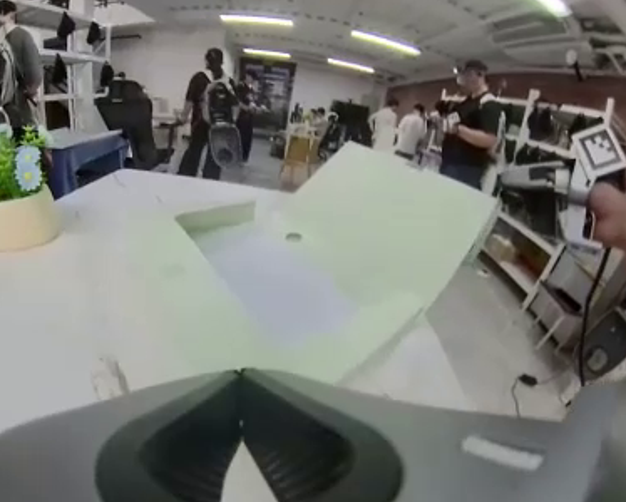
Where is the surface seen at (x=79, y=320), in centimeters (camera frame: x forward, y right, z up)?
(17.8, -23.0, -7.5)

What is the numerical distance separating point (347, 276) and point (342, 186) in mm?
205

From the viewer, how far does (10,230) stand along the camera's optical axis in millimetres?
185

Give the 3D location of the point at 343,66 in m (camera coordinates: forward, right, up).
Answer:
(5.358, 0.969, 4.311)

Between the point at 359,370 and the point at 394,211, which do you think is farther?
the point at 394,211

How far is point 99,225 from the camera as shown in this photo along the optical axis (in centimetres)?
32.3

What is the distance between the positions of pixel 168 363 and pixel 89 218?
1.130 ft

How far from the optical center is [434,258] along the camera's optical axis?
1.262 feet

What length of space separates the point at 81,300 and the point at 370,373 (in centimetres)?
32.6

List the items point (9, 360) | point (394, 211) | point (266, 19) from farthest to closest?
point (266, 19) → point (394, 211) → point (9, 360)

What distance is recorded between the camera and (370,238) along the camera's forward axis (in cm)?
43.3

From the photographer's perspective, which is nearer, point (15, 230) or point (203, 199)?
point (15, 230)

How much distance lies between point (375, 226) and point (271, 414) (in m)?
0.394

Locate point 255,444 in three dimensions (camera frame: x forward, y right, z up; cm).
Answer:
(8.5, -1.8, -7.8)

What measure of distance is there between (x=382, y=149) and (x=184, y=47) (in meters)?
4.893

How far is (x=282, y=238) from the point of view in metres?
0.456

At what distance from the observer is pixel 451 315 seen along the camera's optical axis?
188.8 centimetres

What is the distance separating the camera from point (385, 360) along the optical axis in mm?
277

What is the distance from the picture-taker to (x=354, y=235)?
44.6 centimetres

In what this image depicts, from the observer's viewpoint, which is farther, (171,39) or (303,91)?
(303,91)

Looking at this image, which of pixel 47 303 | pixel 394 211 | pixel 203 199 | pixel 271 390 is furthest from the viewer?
pixel 203 199

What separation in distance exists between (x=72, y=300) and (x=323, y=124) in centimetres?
638.6

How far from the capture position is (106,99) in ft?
4.364
